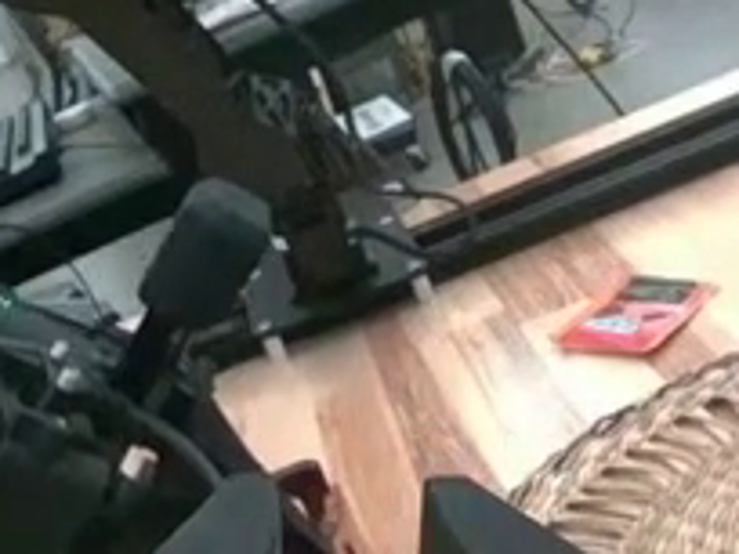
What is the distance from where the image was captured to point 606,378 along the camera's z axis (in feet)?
2.04

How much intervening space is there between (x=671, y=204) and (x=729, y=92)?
0.15 meters

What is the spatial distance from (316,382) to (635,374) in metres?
0.21

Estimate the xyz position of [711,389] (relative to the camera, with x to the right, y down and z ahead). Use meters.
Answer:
(0.159, 0.054, 0.576)

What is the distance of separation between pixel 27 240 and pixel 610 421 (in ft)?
2.28

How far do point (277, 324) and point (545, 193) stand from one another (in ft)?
0.69

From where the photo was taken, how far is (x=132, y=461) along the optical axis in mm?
374

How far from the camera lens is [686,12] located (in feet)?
13.71

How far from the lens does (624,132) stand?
0.91 metres

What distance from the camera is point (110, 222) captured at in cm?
113.8

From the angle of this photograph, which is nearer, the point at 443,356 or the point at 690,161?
the point at 443,356

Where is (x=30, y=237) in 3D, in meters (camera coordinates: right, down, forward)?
(-0.327, -0.038, 1.105)

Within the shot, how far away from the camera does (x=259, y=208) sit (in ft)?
1.18

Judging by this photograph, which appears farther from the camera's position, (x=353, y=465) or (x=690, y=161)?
(x=690, y=161)

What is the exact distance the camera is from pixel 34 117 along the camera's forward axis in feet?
4.66

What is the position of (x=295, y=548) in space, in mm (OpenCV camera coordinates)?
(-25, 90, 388)

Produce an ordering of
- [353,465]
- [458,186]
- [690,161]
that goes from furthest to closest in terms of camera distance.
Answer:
[458,186]
[690,161]
[353,465]

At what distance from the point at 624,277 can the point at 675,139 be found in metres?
0.17

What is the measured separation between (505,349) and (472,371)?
2.6 cm

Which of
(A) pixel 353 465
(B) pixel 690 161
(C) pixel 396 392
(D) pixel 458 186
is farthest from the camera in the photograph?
(D) pixel 458 186

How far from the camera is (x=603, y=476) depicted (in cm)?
54.3

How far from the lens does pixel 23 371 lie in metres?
0.33
